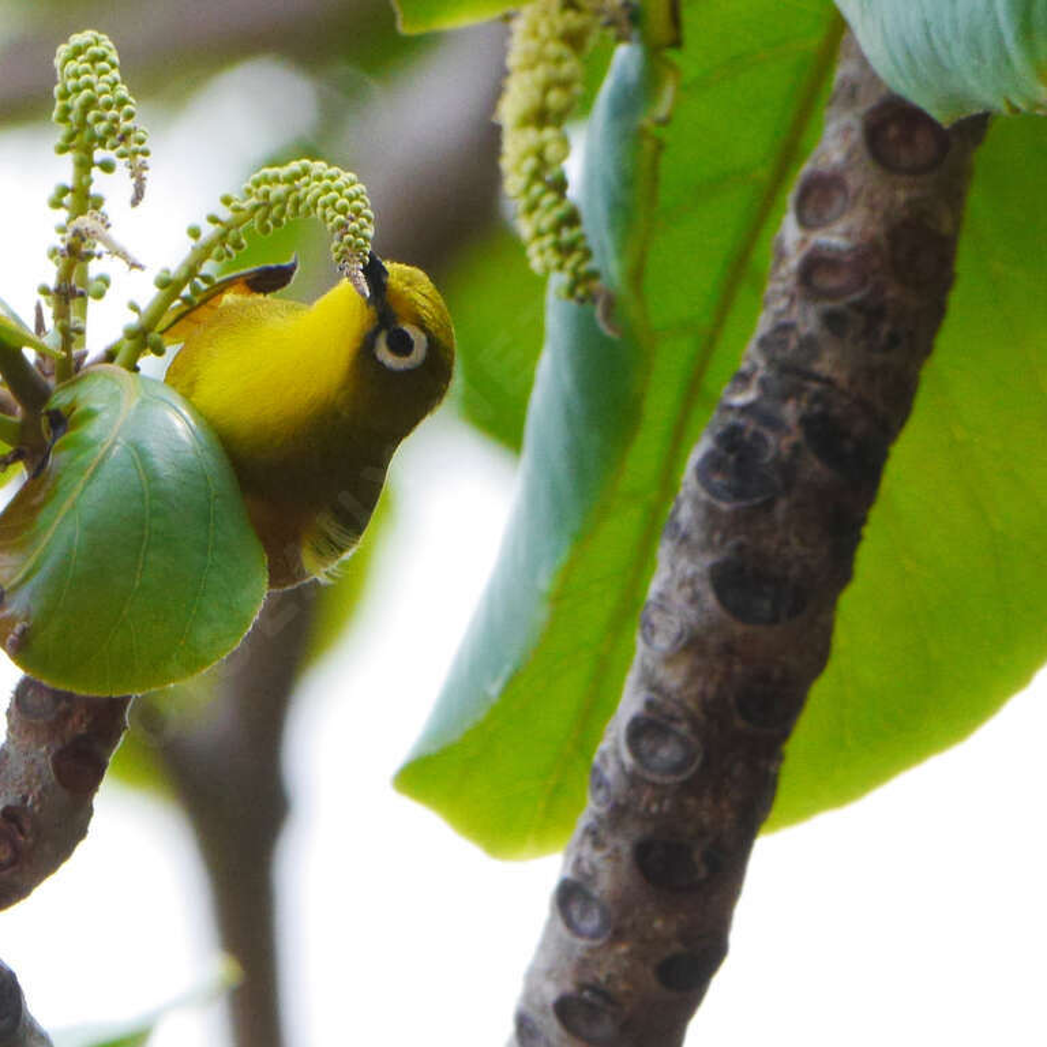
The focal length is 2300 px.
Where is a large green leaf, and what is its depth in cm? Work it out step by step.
Pixel: (120, 544)
Endpoints: (83, 693), (162, 383)
Apparent size = sqrt((162 - 83)**2 + (693 - 383)**2) = 320 px
Physical size ~ 4.1 cm
Distance from the camera = focal length * physical size / apparent size = 2300 * 4.1 / 320 = 29.5 cm
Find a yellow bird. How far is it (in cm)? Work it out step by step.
Pixel: (314, 397)
Endpoints: (273, 586), (370, 254)
Apparent size = sqrt((370 - 273)**2 + (586 - 254)**2) = 346 px
Physical size ~ 5.0 cm
Distance from the camera = focal length * physical size / apparent size = 2300 * 5.0 / 346 = 33.2 cm
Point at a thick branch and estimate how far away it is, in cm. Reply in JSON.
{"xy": [14, 805], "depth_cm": 33.0}
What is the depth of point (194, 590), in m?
0.297
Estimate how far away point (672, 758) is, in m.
0.338
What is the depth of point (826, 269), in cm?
34.1
